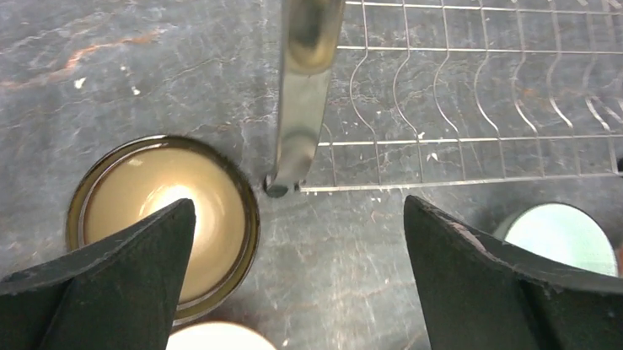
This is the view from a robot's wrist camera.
From the end effector fingertips to the dish rack at x=491, y=89 it is 0.32 metres.
Measured against the claw, the brown bowl at x=161, y=169 lies left.
Measured along the approach axis, the fingertips are short of the brown bowl at x=161, y=169 by 0.08 metres.
